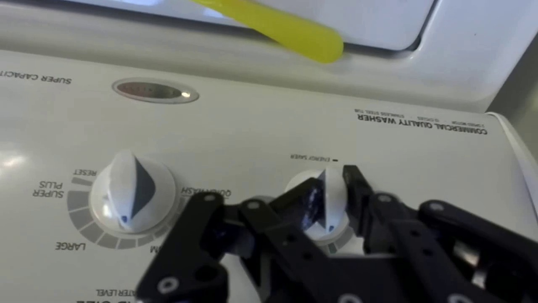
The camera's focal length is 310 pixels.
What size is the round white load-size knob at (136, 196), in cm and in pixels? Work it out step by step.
Physical span: about 3.9 cm
Edges: (96, 179), (169, 210)
Span in the image = sqrt((169 - 96)^2 + (210 - 179)^2) = 79 px
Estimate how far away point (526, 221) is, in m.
0.196
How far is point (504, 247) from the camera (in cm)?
9.7
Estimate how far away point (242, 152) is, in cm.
17.8
